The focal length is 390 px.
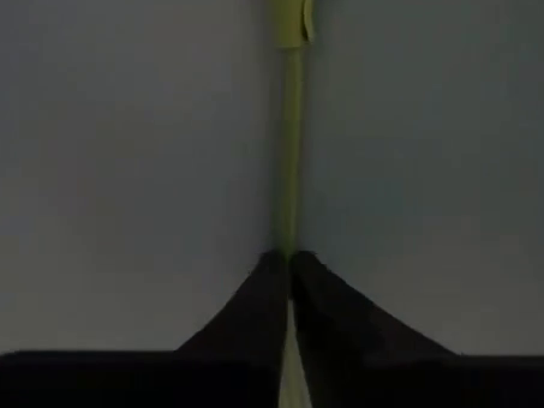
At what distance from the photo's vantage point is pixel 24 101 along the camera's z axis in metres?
0.09

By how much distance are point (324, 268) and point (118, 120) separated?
0.06 meters

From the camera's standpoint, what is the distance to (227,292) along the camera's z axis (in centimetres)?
10.1

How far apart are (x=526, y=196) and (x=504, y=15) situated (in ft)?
0.12

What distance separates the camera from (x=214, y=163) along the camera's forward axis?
3.51 inches

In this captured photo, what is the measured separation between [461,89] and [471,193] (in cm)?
2.3

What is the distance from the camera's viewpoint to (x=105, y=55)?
0.08m

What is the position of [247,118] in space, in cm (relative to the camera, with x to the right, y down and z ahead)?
(-0.5, -1.9, 8.5)

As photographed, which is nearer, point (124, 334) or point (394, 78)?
point (394, 78)

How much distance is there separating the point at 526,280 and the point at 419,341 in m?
0.05

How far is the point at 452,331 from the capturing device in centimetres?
10.0

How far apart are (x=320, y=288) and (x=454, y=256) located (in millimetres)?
34

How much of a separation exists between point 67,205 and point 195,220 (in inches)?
1.30

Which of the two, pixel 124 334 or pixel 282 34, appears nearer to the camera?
pixel 282 34

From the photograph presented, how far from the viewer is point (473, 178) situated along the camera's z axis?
0.09 m

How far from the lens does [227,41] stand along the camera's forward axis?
0.263 ft

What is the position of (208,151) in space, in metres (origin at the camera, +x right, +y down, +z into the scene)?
(-0.015, -0.012, 0.088)

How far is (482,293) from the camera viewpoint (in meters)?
0.10

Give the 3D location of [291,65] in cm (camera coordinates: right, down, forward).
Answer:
(0.4, -2.9, 8.1)

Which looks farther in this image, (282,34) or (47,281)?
(47,281)

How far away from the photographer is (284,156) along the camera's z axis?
0.09 metres
